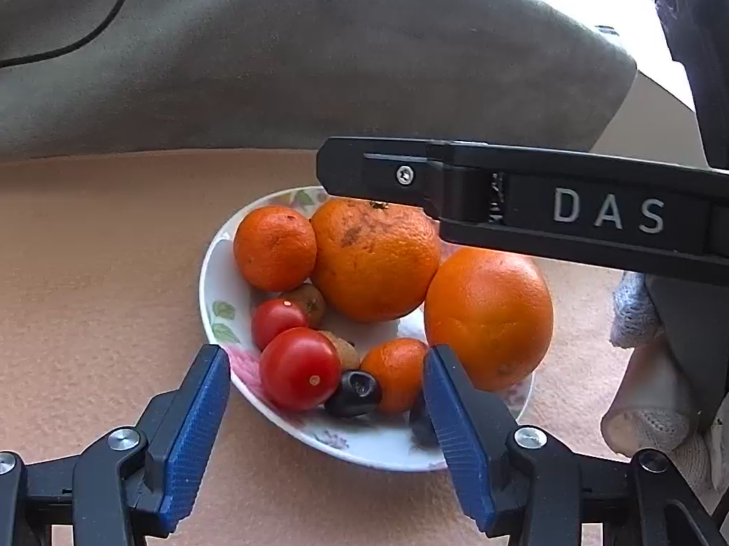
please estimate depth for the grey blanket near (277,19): 23.2 centimetres
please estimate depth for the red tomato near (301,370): 15.1 centimetres
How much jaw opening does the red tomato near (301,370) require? 3.0 centimetres
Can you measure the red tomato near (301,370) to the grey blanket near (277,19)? 19.4 centimetres
